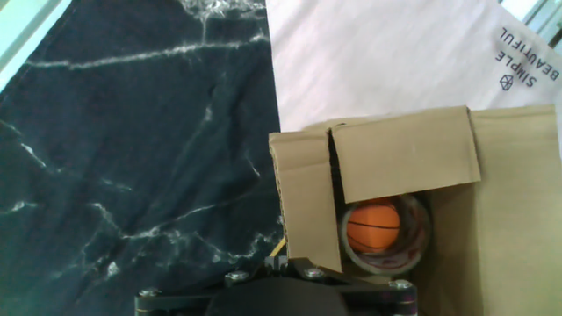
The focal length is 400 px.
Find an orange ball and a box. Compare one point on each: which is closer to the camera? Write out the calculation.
Orange ball: pixel (373, 224), depth ≈ 38.0 cm
Box: pixel (477, 157), depth ≈ 30.0 cm
Compare the depths: 30.0 < 38.0
Answer: box
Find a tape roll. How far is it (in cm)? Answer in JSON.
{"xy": [391, 262], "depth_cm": 39.0}
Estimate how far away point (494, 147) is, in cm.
29.5
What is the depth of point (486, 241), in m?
0.299
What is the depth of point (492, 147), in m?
0.295
